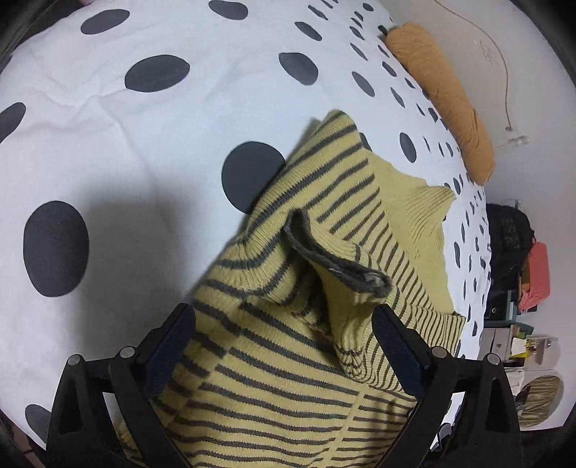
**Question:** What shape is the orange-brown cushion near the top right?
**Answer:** Cylindrical

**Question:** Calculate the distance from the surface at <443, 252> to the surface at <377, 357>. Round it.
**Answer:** 28cm

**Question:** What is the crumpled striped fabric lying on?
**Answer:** A white sheet with dark spots

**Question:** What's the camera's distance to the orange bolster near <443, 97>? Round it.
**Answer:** 59cm

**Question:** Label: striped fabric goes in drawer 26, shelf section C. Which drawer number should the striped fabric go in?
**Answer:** The striped fabric should go in drawer 26.

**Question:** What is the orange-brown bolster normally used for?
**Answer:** Resting or supporting the body

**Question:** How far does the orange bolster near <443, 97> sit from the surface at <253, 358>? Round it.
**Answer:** 106cm

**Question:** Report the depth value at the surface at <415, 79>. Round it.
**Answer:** 59cm

